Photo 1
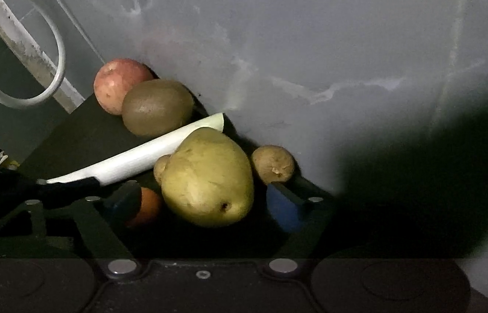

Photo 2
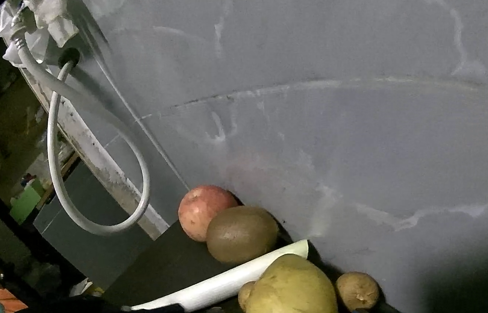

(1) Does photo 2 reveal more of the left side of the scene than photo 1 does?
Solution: yes
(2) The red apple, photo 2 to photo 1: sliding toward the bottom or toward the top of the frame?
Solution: toward the top
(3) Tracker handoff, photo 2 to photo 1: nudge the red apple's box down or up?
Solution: up
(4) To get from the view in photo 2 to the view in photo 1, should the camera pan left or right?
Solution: right
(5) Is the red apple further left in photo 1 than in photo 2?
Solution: yes
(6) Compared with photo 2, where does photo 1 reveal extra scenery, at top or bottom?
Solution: bottom
